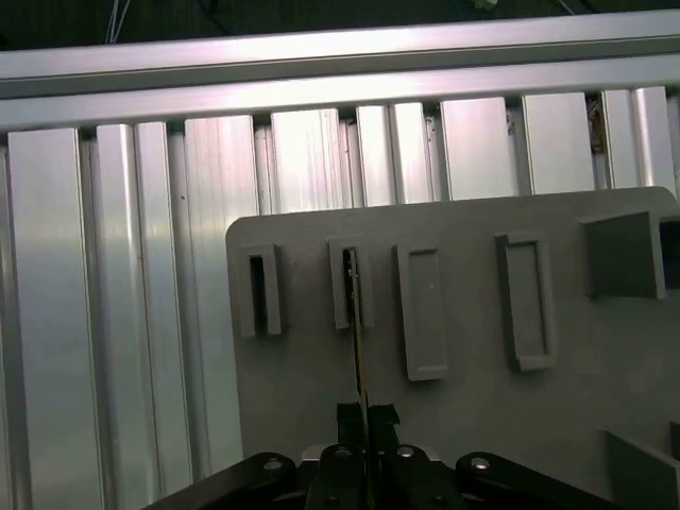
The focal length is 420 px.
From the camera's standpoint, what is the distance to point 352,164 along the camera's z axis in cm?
19.8

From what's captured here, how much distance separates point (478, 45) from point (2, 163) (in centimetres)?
23.0

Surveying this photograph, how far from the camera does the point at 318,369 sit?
184 mm

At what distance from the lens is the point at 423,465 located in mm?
106

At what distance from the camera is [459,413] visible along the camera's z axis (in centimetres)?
18.5

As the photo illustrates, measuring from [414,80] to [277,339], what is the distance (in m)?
0.136

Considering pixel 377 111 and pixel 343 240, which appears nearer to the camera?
pixel 343 240

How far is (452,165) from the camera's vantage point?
197 mm

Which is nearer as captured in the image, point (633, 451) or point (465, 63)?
point (633, 451)

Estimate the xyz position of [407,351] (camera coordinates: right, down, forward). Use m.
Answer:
(0.028, 0.038, 0.176)

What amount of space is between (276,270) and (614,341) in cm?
15.5

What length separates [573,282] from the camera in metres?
0.189

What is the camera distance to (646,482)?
167mm

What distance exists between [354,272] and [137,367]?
10.9cm

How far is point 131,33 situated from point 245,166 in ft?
3.575

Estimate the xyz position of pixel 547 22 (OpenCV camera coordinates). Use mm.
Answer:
(100, -115, 201)

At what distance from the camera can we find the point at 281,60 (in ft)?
0.644

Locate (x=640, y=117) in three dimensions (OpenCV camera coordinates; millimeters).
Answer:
(146, -69, 202)

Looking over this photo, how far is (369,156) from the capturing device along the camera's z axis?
0.197 metres

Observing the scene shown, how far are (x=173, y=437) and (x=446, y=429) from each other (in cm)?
12.2
